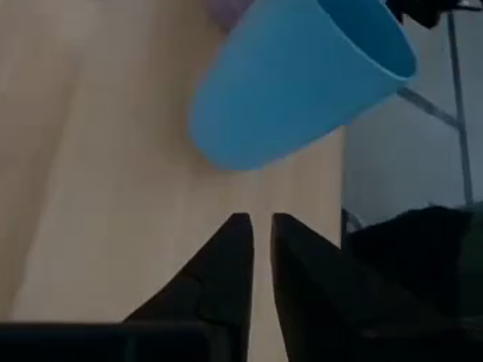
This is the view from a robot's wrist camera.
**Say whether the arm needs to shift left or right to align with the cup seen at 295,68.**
right

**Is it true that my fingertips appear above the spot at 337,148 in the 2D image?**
no

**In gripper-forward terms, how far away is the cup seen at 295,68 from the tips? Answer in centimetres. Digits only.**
10.5

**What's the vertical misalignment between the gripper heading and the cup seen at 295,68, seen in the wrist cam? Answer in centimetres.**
up by 2.4

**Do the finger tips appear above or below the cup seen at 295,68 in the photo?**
below

